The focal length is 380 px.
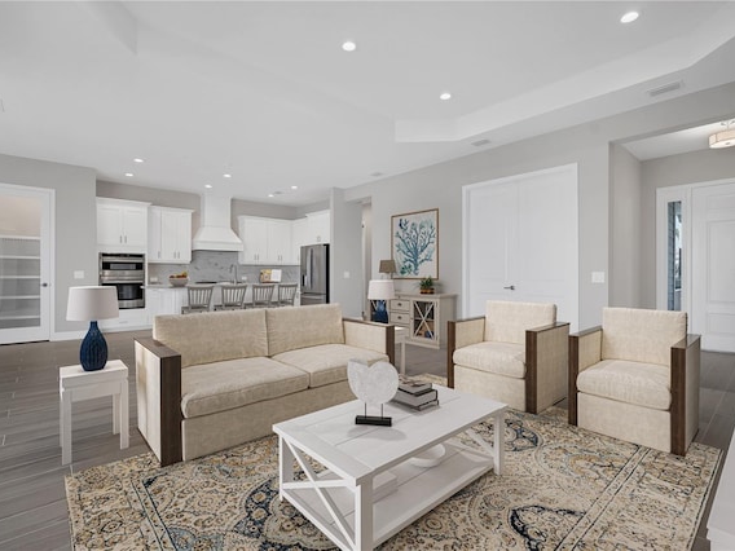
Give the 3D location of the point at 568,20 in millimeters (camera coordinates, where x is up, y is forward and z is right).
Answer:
(1875, 2801, 1475)

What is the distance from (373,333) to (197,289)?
335 cm

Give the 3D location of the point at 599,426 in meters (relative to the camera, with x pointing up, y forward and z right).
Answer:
(-1.00, 2.55, 1.55)

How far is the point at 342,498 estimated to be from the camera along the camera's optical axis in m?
1.67

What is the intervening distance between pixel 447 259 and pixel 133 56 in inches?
172

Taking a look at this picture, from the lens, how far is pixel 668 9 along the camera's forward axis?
272 centimetres

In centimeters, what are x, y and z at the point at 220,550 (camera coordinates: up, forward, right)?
(-107, 149, -57)

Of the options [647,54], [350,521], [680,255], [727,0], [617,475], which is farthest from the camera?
[680,255]

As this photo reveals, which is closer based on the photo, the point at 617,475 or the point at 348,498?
the point at 348,498

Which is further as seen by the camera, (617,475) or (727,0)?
(727,0)

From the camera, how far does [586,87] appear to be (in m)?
3.65

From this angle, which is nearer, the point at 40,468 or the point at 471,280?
the point at 40,468

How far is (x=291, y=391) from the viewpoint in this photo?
2549 mm

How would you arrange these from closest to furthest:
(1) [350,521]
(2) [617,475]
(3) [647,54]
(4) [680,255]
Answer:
(1) [350,521]
(2) [617,475]
(3) [647,54]
(4) [680,255]

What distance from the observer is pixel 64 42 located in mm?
2814

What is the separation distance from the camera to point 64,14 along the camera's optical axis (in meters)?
2.53

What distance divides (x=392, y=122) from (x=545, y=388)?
3.51 m

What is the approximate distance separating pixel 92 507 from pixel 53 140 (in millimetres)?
5042

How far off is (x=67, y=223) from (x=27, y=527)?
5684 millimetres

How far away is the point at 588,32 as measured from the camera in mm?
2971

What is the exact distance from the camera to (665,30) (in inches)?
116

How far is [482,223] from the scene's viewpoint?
538 centimetres

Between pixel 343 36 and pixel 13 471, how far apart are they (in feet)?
11.6
